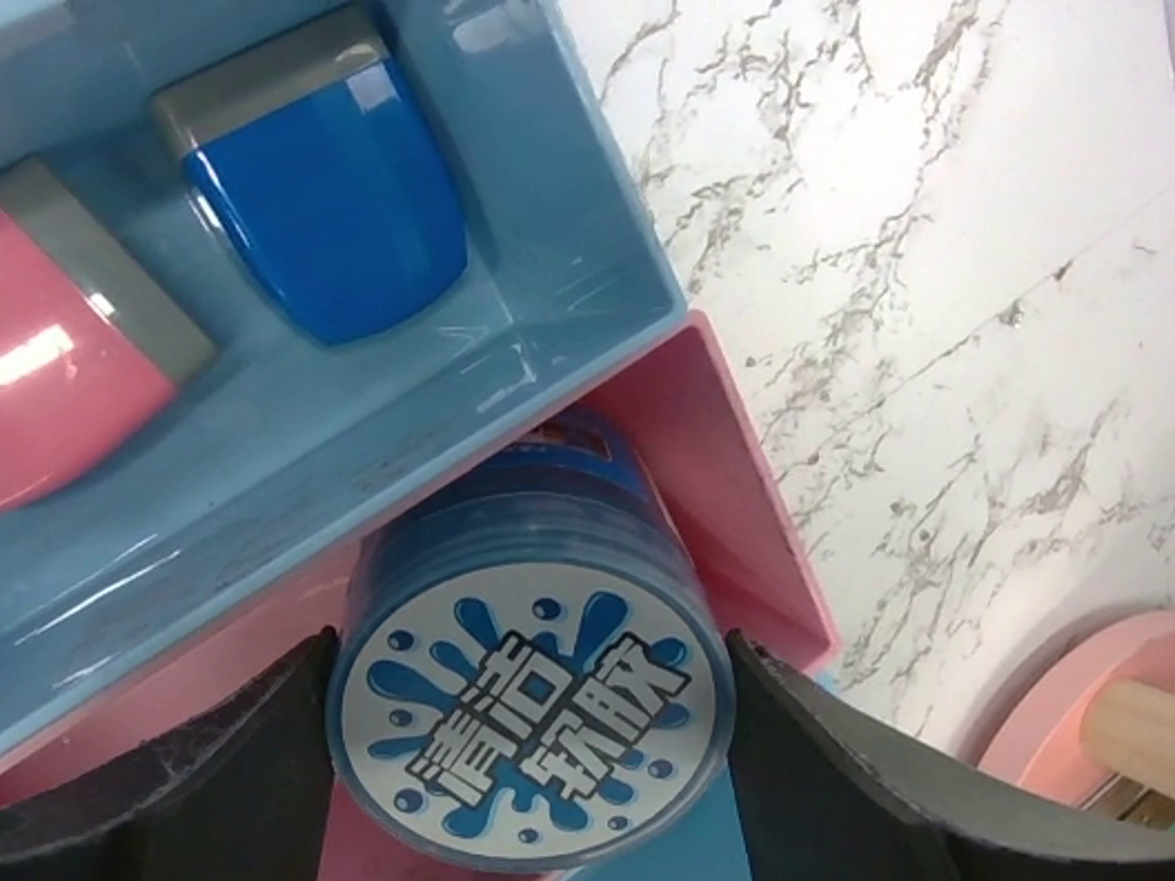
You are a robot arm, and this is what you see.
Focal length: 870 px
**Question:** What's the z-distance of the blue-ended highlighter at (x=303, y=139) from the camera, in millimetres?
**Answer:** About 154 millimetres.

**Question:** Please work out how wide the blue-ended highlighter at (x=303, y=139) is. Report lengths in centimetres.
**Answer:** Roughly 4 centimetres.

